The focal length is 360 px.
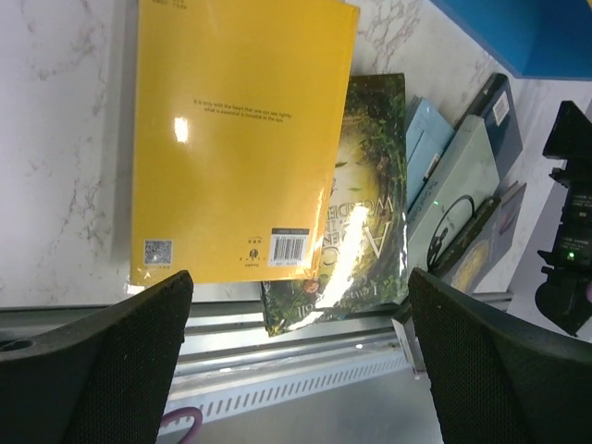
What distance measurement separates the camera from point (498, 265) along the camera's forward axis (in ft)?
2.357

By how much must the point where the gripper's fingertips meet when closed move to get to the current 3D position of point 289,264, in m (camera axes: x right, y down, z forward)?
(-0.008, 0.015, 0.153)

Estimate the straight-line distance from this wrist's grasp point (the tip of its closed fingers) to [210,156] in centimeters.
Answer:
13.6

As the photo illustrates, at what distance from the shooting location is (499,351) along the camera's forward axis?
0.255ft

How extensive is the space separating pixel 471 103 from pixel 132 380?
0.501 metres

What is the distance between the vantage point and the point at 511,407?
0.074 meters

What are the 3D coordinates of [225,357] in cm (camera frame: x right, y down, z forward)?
(-7.7, 13.6, 36.6)

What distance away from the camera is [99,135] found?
237 millimetres

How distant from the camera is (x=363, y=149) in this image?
315 millimetres

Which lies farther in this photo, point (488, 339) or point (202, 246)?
point (202, 246)

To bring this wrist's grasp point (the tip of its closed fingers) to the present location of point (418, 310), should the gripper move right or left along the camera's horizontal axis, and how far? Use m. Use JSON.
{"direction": "right", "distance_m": 0.044}

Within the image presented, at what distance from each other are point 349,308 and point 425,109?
0.676 ft

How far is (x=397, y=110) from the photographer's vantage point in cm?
31.7

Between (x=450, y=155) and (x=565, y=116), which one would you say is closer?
(x=450, y=155)

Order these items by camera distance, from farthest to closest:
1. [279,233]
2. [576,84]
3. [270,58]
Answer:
[576,84]
[279,233]
[270,58]

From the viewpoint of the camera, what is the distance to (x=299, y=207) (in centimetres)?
29.0

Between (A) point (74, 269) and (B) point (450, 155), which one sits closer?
(A) point (74, 269)

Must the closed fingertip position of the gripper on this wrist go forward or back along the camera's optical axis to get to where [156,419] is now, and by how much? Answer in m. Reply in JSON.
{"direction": "back", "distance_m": 0.037}

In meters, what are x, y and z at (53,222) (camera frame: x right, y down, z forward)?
(-0.164, -0.001, 0.238)

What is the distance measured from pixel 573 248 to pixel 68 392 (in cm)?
56.6

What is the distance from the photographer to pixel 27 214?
0.228 m

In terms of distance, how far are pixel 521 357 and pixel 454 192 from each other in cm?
36.2

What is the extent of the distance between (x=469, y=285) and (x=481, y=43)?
32.1 cm

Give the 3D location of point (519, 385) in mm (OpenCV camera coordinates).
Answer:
(43, 32, 71)

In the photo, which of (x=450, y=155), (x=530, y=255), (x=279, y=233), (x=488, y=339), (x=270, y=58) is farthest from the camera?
(x=530, y=255)

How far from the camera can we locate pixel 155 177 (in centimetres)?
24.2

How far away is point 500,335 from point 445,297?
1.17 inches
